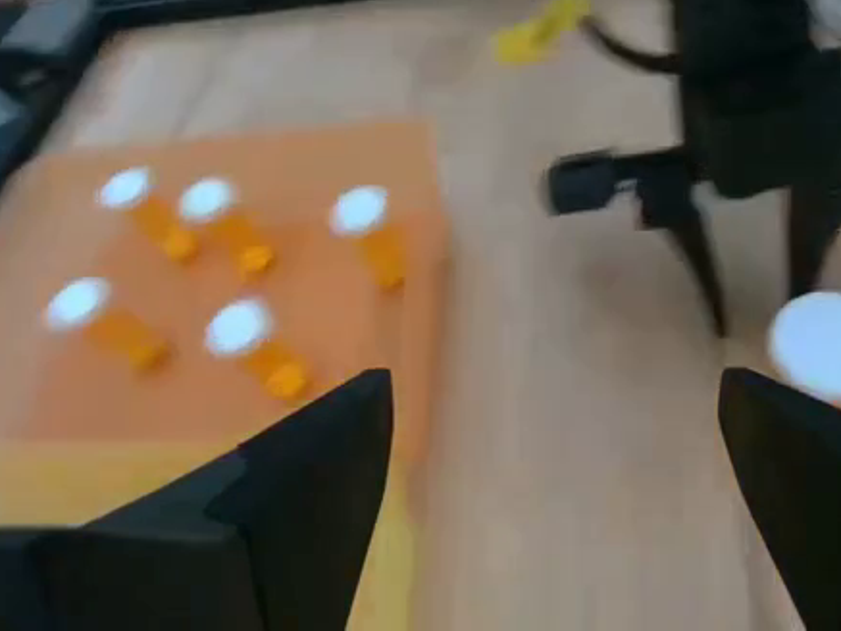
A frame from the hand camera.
The remaining forward travel before the fingers are even with the round white cap at (358, 210) is 8.1 inches.
Relative to the jaws, the side-to-side position of the round white cap at (358, 210) is 3.3 inches to the left.
